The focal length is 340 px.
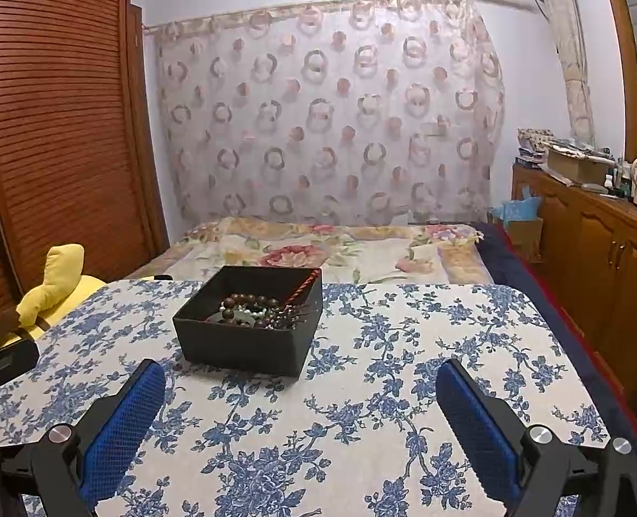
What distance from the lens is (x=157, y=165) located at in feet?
6.984

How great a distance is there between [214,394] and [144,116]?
2263mm

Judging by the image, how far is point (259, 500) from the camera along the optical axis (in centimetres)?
18.7

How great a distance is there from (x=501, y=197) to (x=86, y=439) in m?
2.448

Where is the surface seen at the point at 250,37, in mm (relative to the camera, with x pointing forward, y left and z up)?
(1823, 421, 1453)

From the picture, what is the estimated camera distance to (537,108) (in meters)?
1.766

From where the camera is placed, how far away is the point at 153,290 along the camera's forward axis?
19.22 inches

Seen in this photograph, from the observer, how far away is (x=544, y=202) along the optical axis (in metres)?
1.579

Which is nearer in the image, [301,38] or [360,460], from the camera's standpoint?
[360,460]

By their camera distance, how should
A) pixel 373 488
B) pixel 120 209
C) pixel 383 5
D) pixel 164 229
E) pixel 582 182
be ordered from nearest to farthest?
pixel 373 488 → pixel 120 209 → pixel 582 182 → pixel 383 5 → pixel 164 229

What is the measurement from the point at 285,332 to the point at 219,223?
1337 millimetres

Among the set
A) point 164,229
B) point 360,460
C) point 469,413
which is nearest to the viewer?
point 469,413

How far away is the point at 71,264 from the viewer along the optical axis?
2.032 ft

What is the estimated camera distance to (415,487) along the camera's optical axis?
0.620ft

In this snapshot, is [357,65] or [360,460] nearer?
[360,460]

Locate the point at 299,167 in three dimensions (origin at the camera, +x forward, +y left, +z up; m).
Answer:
(2.144, 0.119, 0.597)

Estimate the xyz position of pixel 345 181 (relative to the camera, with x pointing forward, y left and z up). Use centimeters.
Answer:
(215.2, -17.8, 50.2)

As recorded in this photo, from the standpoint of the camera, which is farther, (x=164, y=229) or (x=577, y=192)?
(x=164, y=229)

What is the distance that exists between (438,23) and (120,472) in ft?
7.809

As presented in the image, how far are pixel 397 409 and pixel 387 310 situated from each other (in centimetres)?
16.0

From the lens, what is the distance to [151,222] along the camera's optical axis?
1.408 meters

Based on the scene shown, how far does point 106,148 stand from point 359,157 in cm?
150.0

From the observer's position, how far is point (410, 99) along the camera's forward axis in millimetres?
1895
